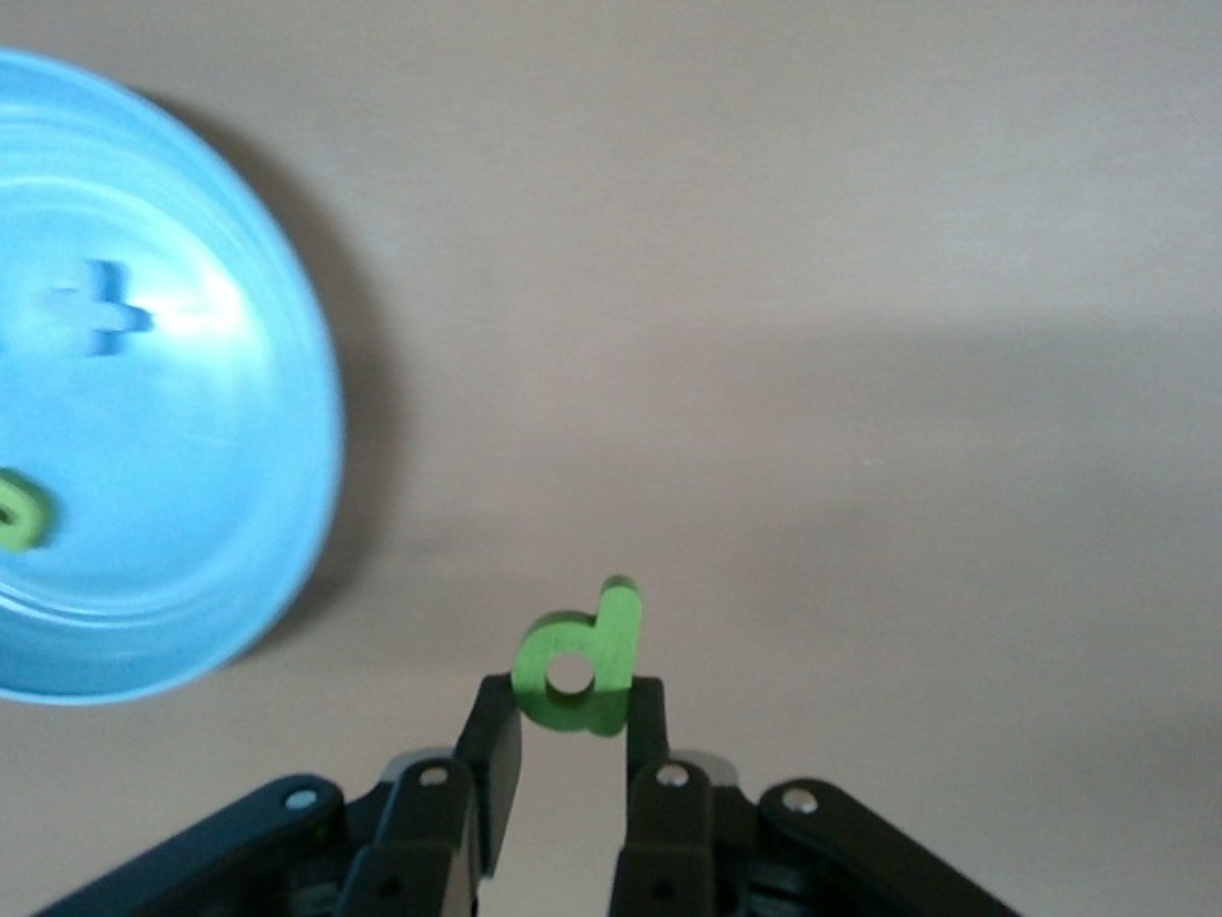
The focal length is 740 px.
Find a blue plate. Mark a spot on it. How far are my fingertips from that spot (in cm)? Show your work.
Where the fingertips would meet: pixel (570, 746), depth ≈ 16.4 cm
Blue plate: pixel (172, 419), depth ≈ 24.4 cm
Forward = object depth - fingertip depth = 24.4 - 16.4 = 8.0 cm
Right of the fingertips ≈ -13.8 cm
Down from the fingertips ≈ -7.8 cm
Straight-line distance = √(forward² + right² + down²) = √(8.0² + (-13.8)² + (-7.8)²) = 17.8 cm
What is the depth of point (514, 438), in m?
0.25
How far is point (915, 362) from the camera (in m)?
0.24
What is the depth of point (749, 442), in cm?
24.7
